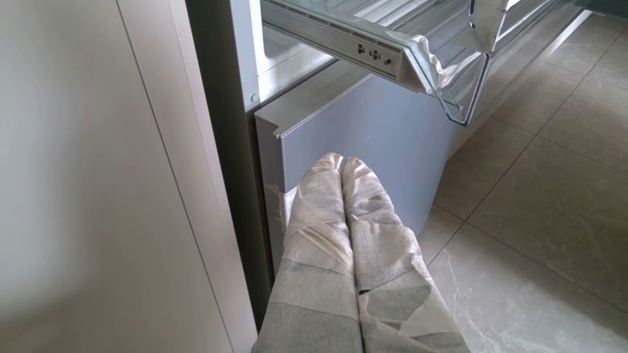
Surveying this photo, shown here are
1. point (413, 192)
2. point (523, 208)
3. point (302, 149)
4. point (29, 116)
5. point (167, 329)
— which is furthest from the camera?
point (523, 208)

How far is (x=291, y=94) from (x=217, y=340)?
1.719 ft

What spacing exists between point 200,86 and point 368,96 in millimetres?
248

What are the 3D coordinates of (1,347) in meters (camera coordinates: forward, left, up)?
(0.432, 0.329, -0.180)

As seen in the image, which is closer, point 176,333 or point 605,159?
point 176,333

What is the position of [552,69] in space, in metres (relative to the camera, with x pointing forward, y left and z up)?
(2.079, -1.133, 0.507)

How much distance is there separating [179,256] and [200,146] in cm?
17.3

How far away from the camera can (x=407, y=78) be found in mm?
440

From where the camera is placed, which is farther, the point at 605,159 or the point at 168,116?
the point at 605,159

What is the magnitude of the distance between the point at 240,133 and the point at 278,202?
11.0 centimetres

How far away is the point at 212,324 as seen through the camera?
2.522 feet

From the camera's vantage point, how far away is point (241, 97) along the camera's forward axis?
1.688ft

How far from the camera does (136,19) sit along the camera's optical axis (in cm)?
38.2

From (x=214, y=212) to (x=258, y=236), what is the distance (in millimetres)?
115

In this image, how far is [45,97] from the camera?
0.351 metres

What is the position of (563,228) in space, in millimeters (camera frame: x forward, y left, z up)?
(1424, -822, -173)

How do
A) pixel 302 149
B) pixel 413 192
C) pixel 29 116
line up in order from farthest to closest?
pixel 413 192 → pixel 302 149 → pixel 29 116

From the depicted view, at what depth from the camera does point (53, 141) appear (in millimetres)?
374

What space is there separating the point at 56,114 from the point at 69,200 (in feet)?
0.309

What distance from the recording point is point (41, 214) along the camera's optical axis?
0.399m

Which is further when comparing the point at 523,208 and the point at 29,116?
the point at 523,208

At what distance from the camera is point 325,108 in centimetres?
54.8

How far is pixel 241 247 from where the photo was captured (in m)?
0.760
